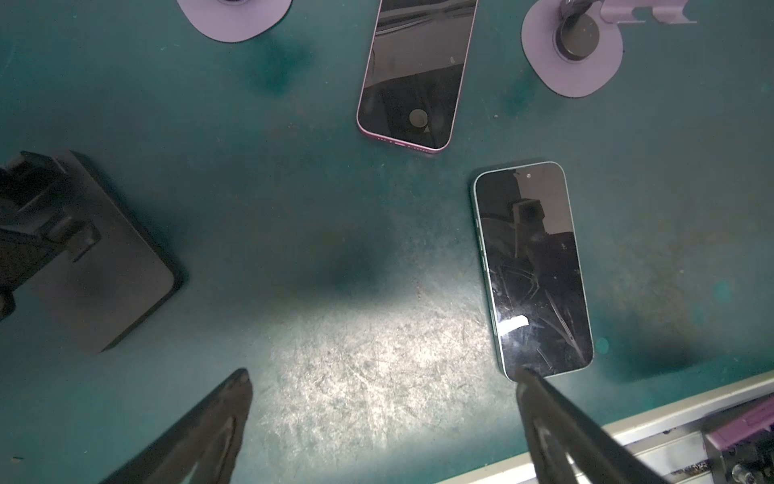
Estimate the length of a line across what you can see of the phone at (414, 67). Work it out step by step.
Real size: about 7.1 cm
Endpoints: (369, 58), (462, 78)
Size in the image = sqrt((462 - 369)^2 + (78 - 58)^2) = 95 px
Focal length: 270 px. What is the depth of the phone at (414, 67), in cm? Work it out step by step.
Depth = focal length * real size / size in the image = 270 * 7.1 / 95 = 20.2 cm
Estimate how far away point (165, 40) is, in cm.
19.5
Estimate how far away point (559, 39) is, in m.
0.21
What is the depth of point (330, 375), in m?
0.19
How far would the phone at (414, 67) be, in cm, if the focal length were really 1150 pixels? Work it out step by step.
Depth = focal length * real size / size in the image = 1150 * 7.1 / 95 = 85.9 cm
